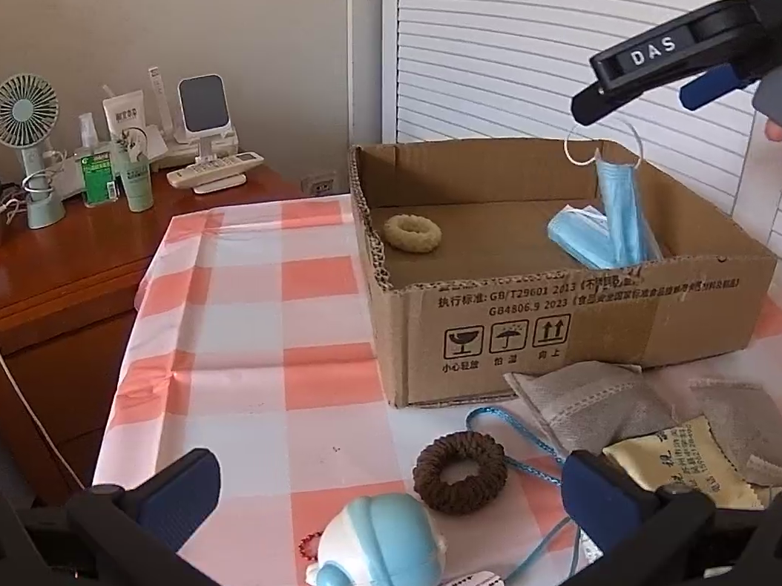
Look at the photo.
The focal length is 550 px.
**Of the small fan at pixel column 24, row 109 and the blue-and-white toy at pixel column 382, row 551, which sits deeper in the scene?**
small fan

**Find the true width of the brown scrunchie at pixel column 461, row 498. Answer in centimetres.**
4.4

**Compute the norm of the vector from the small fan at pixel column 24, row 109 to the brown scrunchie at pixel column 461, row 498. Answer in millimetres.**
714

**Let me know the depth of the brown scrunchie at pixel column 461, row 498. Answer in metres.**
0.239

